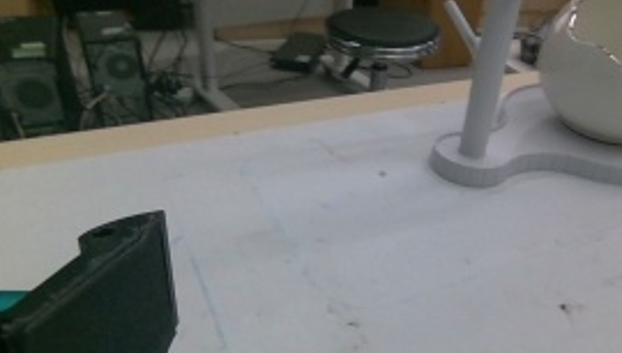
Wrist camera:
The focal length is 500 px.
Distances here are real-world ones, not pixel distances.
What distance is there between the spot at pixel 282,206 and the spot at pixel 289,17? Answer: 1.726 m
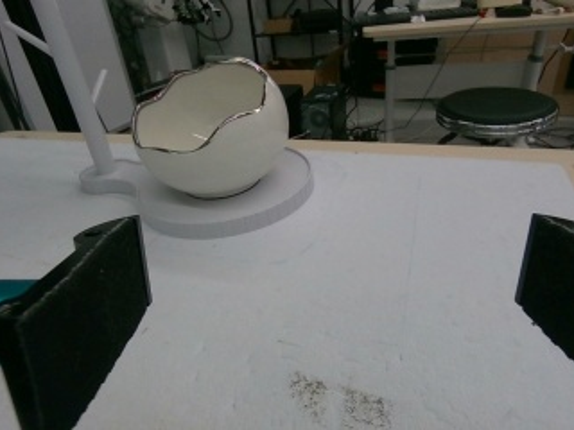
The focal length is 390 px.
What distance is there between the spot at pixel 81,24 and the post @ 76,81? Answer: 2.164 m
